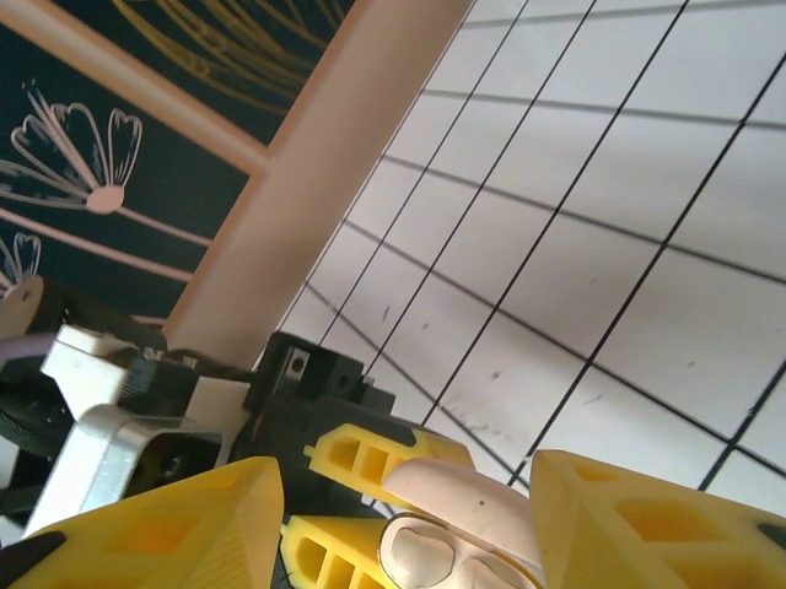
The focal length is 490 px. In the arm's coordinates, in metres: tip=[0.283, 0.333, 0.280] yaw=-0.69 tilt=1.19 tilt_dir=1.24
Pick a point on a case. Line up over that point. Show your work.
Case: at (479, 497)
Going straight down, the gripper lands at: (513, 508)
Gap right in the picture ≈ -0.008 m
Gap up in the picture ≈ 0.003 m
Picture right, in the arm's axes = (cos(yaw), sin(yaw)) = (cos(-0.69), sin(-0.69)) = (0.771, -0.637)
Picture up, in the arm's axes = (-sin(yaw), cos(yaw)) = (0.637, 0.771)
Move = gap right × picture right + gap up × picture up = -0.008 × (0.771, -0.637) + 0.003 × (0.637, 0.771) = (-0.004, 0.007) m
Goal = tip + move = (0.283, 0.333) + (-0.004, 0.007) = (0.279, 0.340) m
Length of the move = √((-0.004)² + 0.007²) = 0.008 m
Lined up before moving (within 0.02 m)? 0.008 < 0.02, so yes
